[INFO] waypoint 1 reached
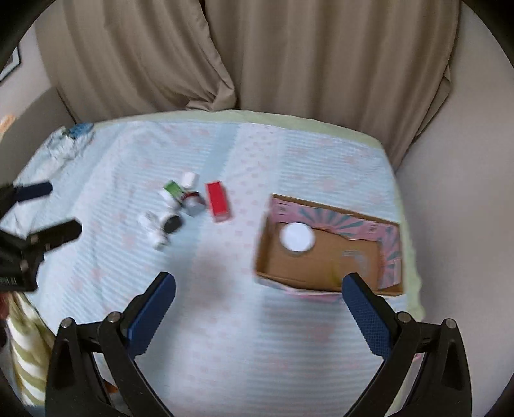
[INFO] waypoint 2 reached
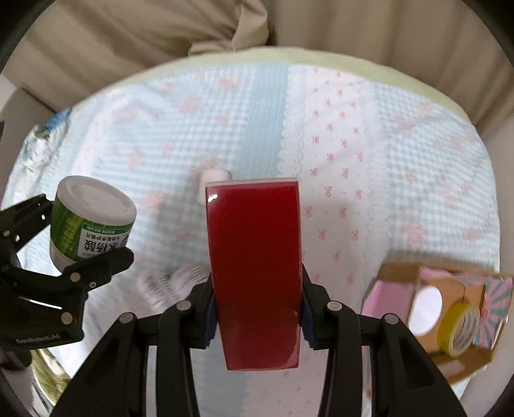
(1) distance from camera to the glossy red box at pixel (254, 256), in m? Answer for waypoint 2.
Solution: Depth: 0.083 m.
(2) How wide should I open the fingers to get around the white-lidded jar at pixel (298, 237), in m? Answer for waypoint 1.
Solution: Approximately 0.079 m.
